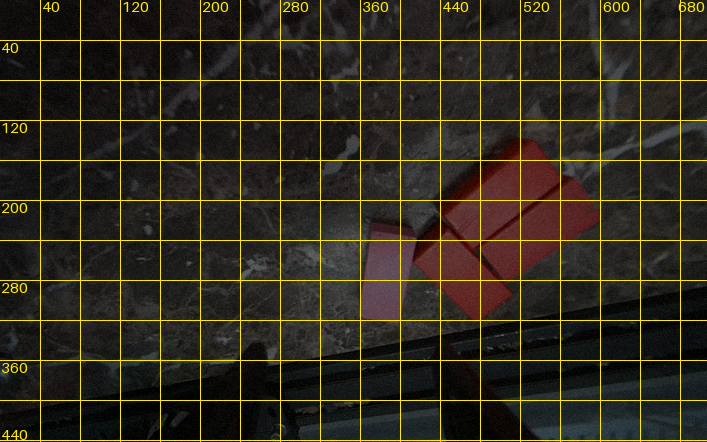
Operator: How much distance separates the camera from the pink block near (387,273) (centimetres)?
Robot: 15.9 centimetres
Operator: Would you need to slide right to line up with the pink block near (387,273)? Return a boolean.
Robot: true
